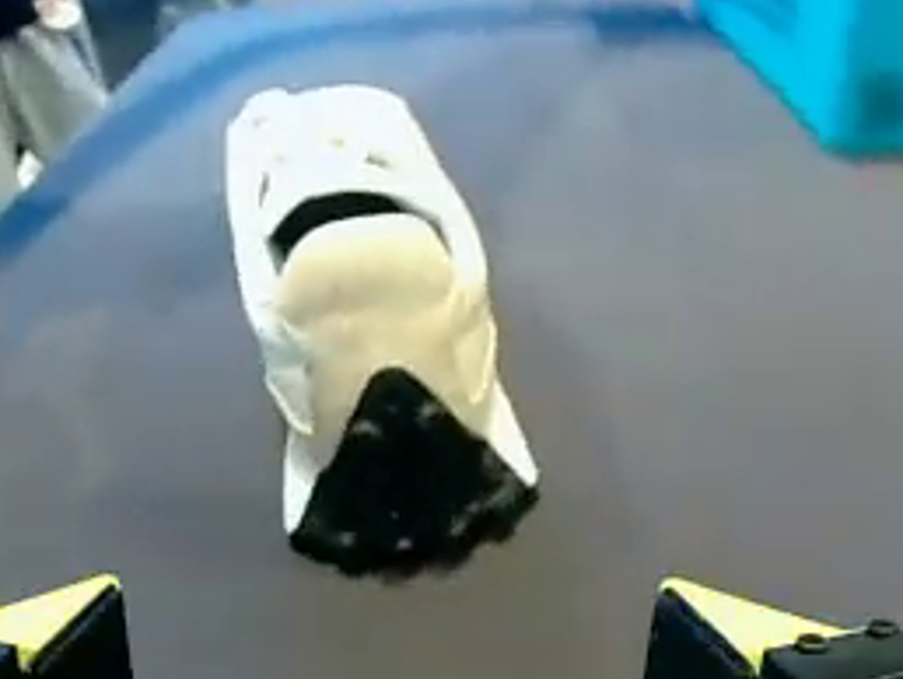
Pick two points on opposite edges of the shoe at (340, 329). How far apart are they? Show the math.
Real size ~ 7.1 cm
Opposite edges: (261, 345), (488, 302)
Size in pixels = sqrt((488 - 261)**2 + (345 - 302)**2) = 231 px
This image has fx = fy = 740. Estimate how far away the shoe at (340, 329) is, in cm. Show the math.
Depth = focal length * real size / size in pixels = 740 * 7.1 / 231 = 22.7 cm
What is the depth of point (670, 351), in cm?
31.8
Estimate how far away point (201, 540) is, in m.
0.27
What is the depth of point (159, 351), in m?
0.37
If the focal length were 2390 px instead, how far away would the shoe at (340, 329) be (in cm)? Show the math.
Depth = focal length * real size / size in pixels = 2390 * 7.1 / 231 = 73.5 cm
